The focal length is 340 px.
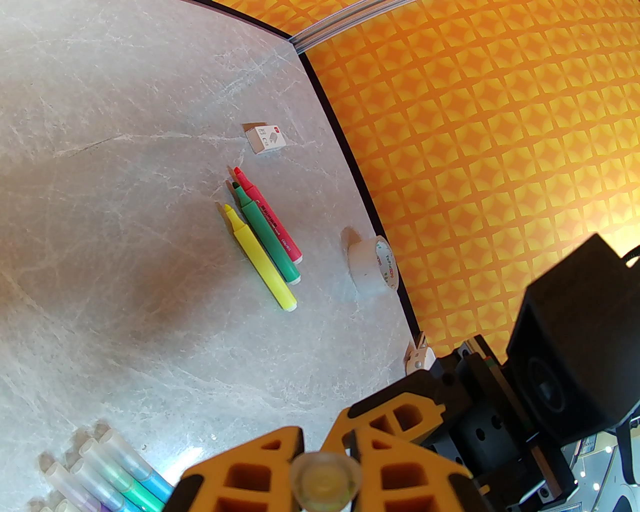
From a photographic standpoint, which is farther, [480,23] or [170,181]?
[480,23]

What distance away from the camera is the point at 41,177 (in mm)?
151

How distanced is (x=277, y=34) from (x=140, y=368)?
0.652m

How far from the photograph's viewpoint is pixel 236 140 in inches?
13.49

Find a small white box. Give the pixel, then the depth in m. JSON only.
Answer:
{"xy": [266, 138], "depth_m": 0.367}

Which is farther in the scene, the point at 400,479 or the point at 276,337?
the point at 276,337

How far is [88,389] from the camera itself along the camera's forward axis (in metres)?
0.154

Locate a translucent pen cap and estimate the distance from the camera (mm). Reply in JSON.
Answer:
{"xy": [325, 482], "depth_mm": 59}

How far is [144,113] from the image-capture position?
237 millimetres

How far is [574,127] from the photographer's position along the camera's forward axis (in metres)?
0.470

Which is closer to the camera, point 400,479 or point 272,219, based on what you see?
point 400,479

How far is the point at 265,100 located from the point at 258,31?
18.8cm

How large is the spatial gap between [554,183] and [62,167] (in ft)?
2.480

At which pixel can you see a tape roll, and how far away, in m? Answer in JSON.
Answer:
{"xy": [373, 265], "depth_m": 0.481}

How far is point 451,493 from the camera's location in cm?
5.3

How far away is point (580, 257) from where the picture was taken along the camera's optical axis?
0.065 metres

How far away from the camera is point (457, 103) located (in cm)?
56.2

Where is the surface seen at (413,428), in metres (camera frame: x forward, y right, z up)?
(0.118, 0.038, -0.063)

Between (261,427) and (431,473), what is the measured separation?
0.780 feet

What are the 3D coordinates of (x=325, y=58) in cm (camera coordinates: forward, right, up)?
(62.7, 1.6, 46.3)
